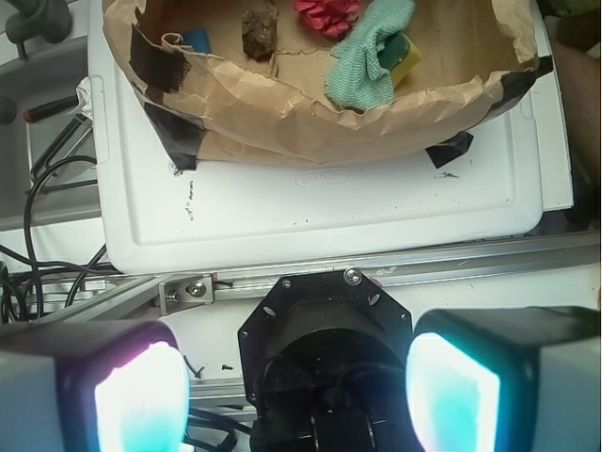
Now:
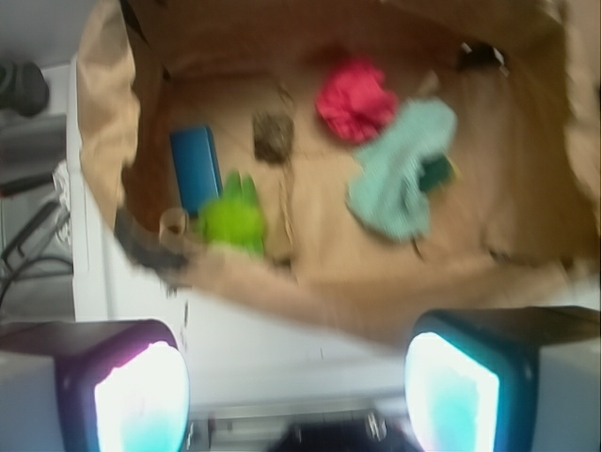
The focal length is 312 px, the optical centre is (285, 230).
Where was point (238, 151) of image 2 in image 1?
[231, 50]
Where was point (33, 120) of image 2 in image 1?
[59, 44]
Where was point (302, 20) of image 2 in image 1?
out of view
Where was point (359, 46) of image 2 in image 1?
out of view
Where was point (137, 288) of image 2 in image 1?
[146, 169]
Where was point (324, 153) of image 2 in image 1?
[305, 54]
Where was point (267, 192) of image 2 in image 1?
hidden
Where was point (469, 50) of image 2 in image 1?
out of view
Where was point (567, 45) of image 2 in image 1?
out of view
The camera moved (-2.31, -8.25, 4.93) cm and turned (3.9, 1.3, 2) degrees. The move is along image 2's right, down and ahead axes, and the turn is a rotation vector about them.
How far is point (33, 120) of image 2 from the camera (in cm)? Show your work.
Match in image 1: (59, 44)
Lens distortion: too large to triangulate
Depth by eye ≈ 33.6 cm
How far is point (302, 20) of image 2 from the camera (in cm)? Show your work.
Match in image 1: out of view, so can't triangulate
Depth by eye ≈ 19.7 cm
